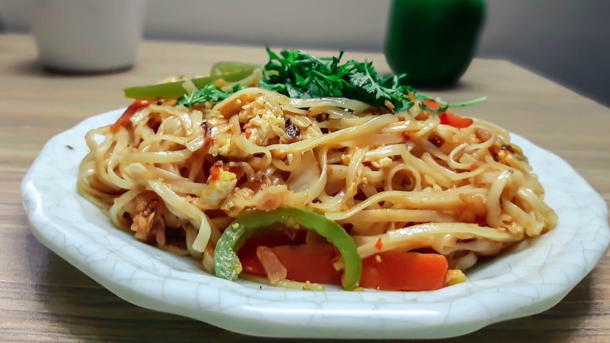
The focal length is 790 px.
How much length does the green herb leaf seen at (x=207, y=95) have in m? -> around 0.031 m
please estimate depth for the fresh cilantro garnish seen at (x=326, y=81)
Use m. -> around 0.336 m
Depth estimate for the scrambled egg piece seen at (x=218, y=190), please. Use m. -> around 0.299 m
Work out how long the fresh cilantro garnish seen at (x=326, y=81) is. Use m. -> around 0.130 m
